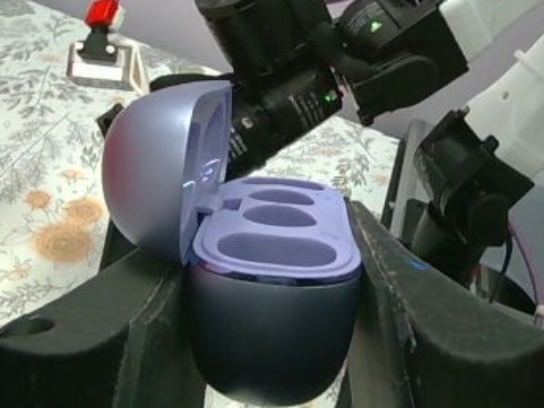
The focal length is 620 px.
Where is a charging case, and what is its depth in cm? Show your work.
Location: (267, 249)
Opposite edges: (159, 91), (329, 384)
Apparent size = sqrt((329 - 159)**2 + (384 - 91)**2) = 339 px
Real size ~ 5.5 cm
Depth = focal length * real size / apparent size = 620 * 5.5 / 339 = 10.1 cm
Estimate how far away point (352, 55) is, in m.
0.403
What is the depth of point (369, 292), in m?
0.099
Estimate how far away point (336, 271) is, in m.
0.093
